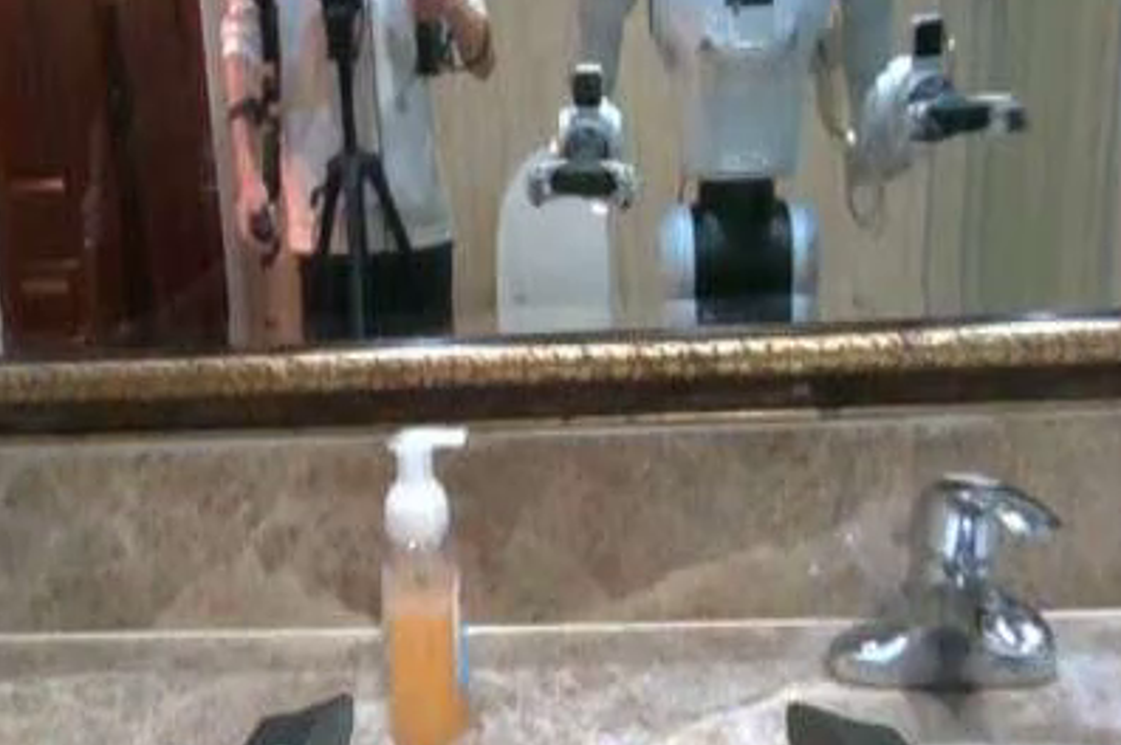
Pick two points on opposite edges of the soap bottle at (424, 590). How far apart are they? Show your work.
Physical span ≈ 4.5 cm
Edges: (382, 591), (458, 590)
Span in pixels = √((458 - 382)² + (591 - 590)²) = 76 px
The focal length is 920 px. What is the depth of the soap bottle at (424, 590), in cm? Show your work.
Depth = focal length · physical span / span in pixels = 920 · 4.5 / 76 = 54.5 cm
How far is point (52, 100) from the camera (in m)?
1.799
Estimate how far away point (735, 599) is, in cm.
64.2
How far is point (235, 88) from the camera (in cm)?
152.1
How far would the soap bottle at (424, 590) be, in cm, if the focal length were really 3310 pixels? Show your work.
Depth = focal length · physical span / span in pixels = 3310 · 4.5 / 76 = 196.0 cm
